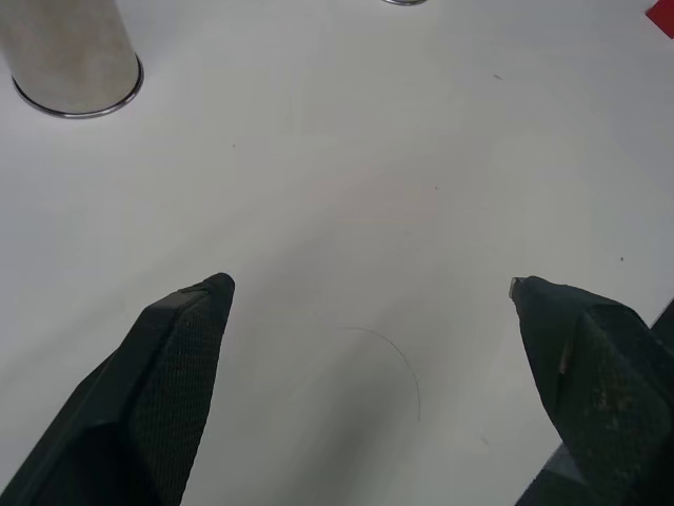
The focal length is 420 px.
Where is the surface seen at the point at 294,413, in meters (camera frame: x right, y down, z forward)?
(-0.016, 0.060, 0.156)

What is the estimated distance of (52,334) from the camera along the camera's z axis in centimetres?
15.5

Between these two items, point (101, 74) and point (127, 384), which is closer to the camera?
point (127, 384)

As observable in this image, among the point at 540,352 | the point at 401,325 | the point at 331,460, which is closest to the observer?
the point at 540,352

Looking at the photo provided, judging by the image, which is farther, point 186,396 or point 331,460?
point 331,460

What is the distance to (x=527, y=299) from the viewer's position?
0.09m

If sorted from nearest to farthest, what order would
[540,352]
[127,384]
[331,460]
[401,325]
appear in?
[127,384]
[540,352]
[331,460]
[401,325]

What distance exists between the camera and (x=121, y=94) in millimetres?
205

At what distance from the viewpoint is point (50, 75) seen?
182mm

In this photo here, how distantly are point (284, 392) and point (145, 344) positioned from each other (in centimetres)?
9.9

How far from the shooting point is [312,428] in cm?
15.6

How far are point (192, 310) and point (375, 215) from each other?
139mm

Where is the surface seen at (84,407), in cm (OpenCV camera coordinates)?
(-3.6, 2.2, 5.8)

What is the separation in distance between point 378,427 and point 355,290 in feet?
0.19

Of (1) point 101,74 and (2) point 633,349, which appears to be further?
(1) point 101,74

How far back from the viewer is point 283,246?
18.8 centimetres

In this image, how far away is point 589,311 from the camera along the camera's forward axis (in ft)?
0.24

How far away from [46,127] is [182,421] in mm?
187

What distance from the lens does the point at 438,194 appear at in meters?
0.22

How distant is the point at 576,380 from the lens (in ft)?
0.24

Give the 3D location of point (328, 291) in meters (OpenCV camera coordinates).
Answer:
(-0.004, 0.016, 0.183)

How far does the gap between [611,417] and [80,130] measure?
22.8 centimetres

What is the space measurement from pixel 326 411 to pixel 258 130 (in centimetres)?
14.2
